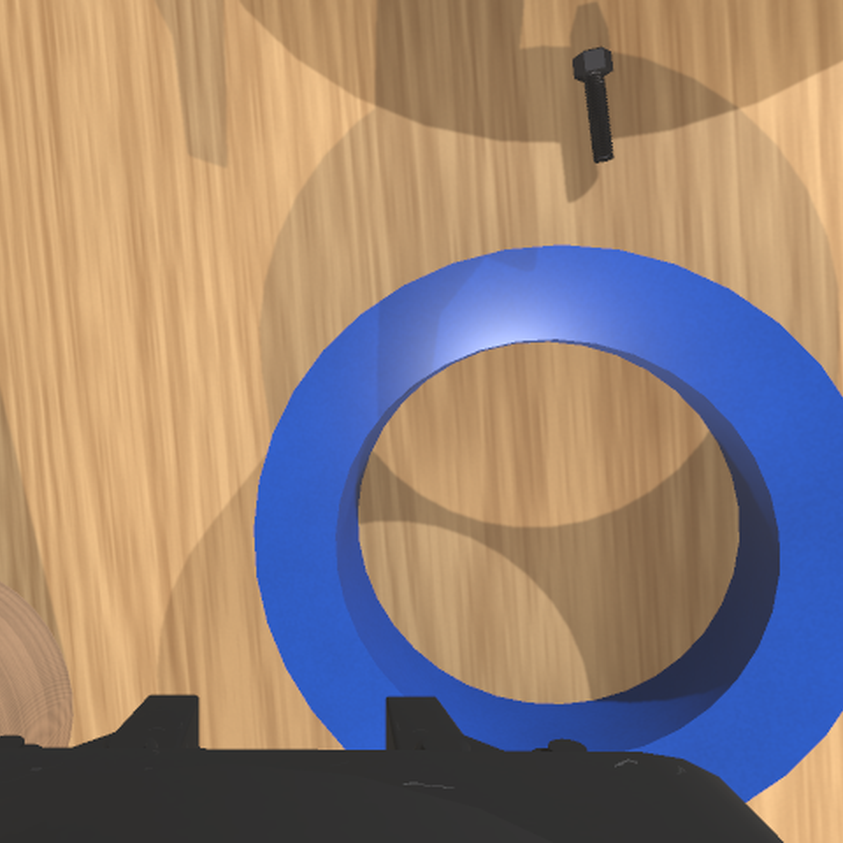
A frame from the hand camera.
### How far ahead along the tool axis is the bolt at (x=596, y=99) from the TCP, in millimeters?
40 millimeters.

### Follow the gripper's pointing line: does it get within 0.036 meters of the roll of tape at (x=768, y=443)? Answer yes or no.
No.

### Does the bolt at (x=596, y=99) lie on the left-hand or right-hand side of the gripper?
Right.

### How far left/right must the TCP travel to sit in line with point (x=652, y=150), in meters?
Right: 0.069 meters.

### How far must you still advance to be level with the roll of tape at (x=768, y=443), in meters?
0.017 meters.

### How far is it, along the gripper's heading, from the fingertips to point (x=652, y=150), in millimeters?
43 millimeters.

